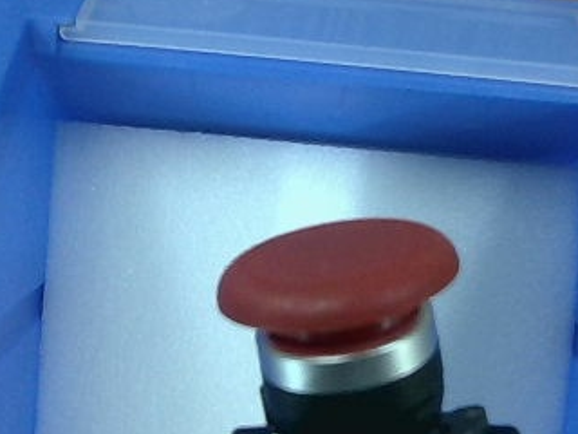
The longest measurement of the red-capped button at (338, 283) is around 3.9 cm.
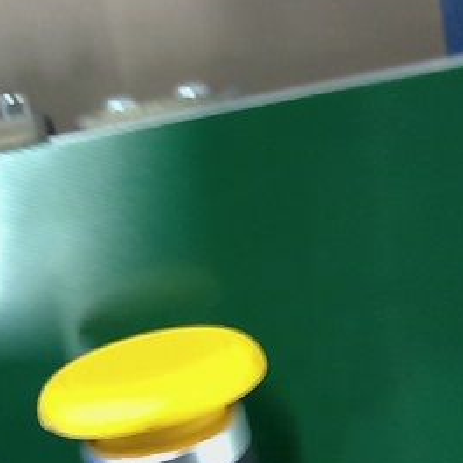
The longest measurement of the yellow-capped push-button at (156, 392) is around 4.1 cm.
